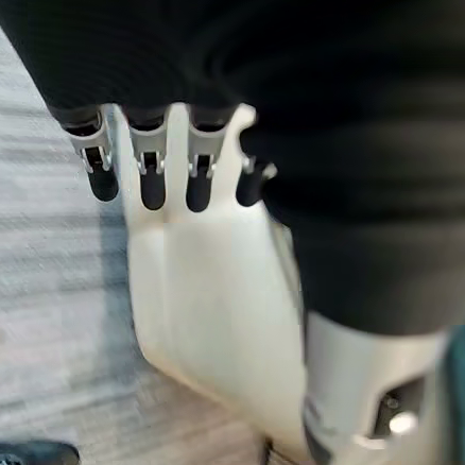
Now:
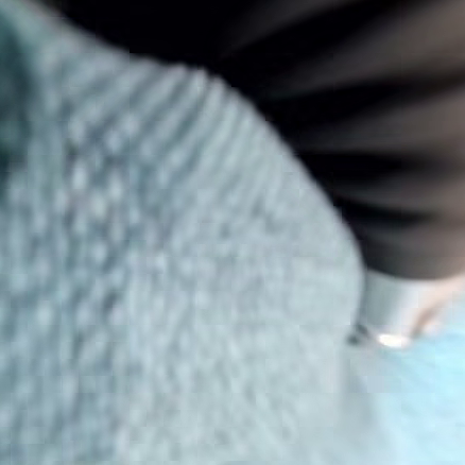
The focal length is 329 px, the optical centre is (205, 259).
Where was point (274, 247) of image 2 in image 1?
out of view
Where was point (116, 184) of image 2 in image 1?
out of view
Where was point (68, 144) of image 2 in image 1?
out of view
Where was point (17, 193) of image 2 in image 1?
out of view
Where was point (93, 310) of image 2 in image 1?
out of view
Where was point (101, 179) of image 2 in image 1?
out of view
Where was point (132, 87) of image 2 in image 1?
out of view
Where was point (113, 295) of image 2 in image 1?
out of view
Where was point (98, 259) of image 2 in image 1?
out of view
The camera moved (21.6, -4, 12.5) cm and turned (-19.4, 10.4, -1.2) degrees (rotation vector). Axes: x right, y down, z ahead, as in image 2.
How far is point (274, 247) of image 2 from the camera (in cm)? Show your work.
Same point in image 1: out of view, so can't triangulate
Depth by eye ≈ 5.4 cm
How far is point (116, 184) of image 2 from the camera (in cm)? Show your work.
Same point in image 1: out of view, so can't triangulate
Depth by eye ≈ 3.7 cm
